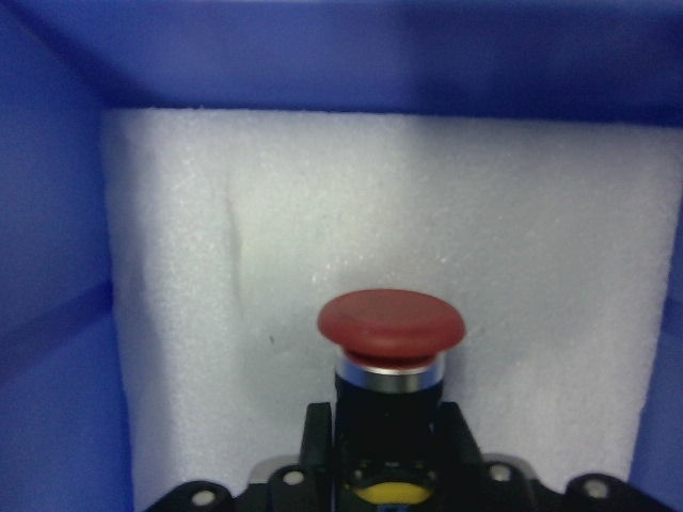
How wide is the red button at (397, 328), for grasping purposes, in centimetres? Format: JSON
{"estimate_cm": 3.5}
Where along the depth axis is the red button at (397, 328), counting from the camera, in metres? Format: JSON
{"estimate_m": 0.114}
